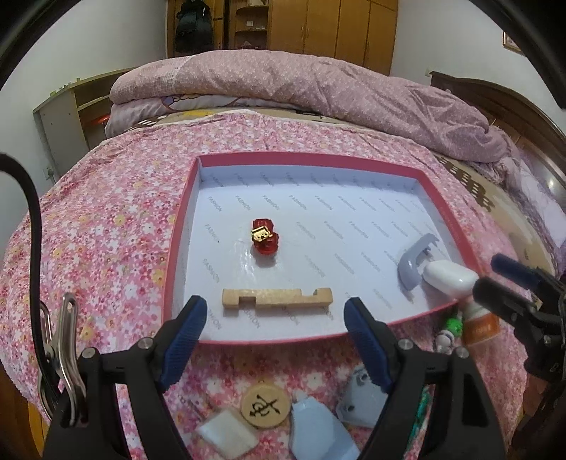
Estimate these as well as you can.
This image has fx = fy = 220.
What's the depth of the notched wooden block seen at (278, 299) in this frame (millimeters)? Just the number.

142

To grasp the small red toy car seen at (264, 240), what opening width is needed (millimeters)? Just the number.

21

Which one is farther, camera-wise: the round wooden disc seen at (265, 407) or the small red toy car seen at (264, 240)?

small red toy car

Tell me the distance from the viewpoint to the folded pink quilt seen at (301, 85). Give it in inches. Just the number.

20.2

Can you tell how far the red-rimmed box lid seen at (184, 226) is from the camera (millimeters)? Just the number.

164

